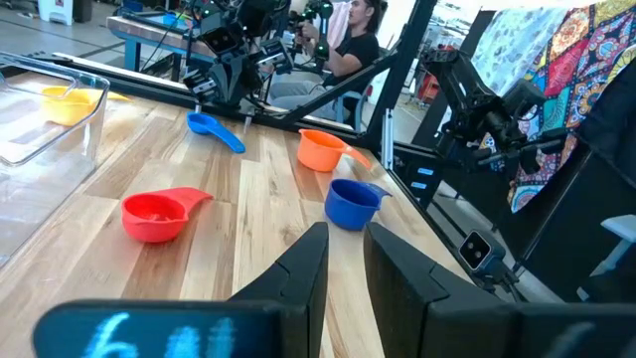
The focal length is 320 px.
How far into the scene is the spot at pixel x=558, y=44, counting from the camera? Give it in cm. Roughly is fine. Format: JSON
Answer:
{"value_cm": 223}
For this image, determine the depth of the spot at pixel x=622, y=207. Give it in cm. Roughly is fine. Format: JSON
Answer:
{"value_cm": 172}
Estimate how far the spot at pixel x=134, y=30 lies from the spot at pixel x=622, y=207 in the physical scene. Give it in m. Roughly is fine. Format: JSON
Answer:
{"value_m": 2.72}
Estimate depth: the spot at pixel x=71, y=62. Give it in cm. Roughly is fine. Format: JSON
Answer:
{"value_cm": 68}
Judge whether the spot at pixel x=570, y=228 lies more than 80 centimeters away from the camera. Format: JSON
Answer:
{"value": true}
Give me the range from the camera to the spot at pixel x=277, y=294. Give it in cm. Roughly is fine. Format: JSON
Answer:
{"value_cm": 6}
